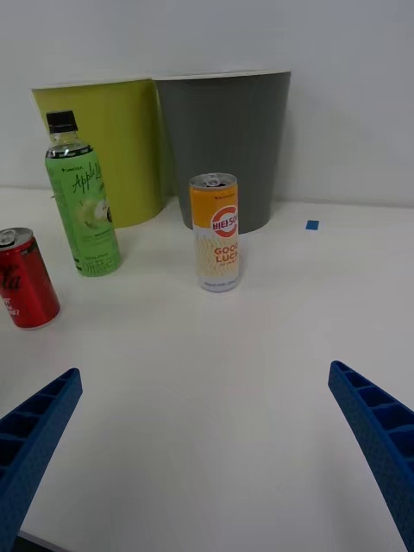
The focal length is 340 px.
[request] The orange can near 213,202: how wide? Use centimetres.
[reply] 4.9 centimetres
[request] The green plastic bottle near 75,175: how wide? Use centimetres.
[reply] 6.0 centimetres
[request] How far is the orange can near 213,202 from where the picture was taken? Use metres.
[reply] 0.356 metres
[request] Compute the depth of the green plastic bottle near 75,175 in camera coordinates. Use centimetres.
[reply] 39.5 centimetres
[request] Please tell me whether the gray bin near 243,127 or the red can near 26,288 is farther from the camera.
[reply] The gray bin
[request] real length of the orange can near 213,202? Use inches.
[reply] 5.5 inches
